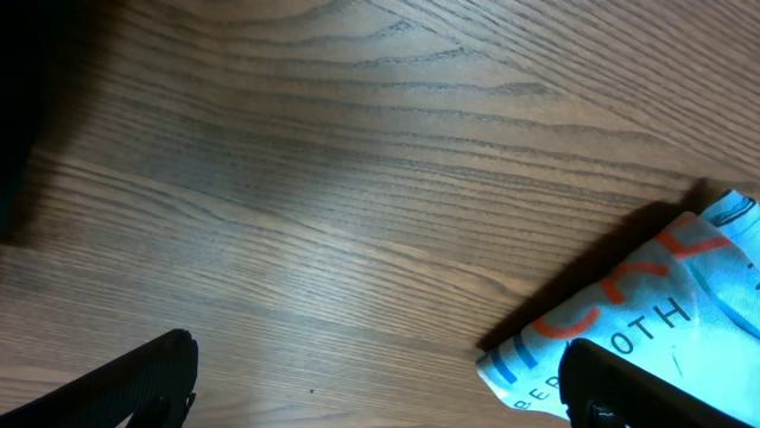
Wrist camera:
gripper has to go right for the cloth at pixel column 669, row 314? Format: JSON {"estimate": true}
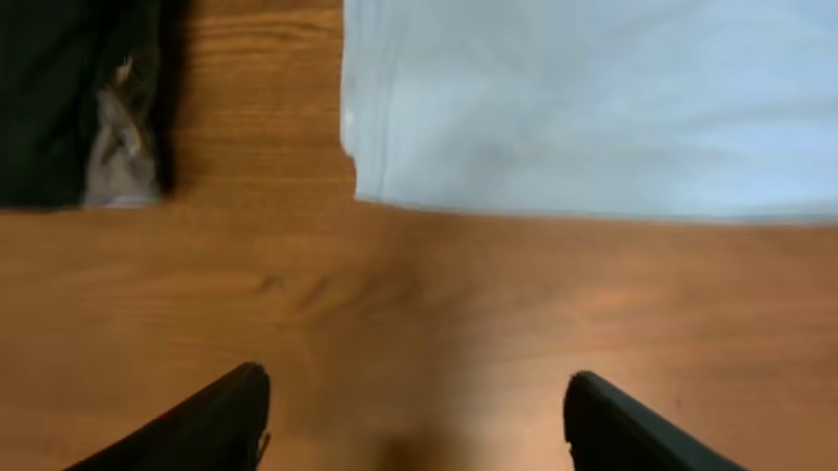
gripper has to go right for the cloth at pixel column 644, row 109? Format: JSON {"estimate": true}
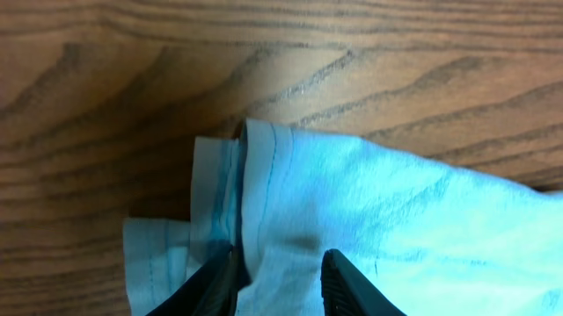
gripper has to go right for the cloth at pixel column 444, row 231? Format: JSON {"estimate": true}
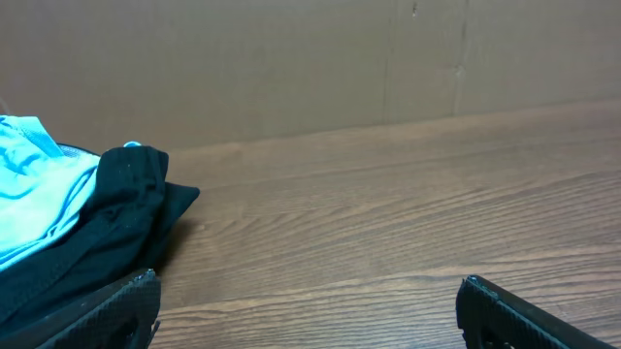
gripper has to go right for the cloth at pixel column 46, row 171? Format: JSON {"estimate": false}
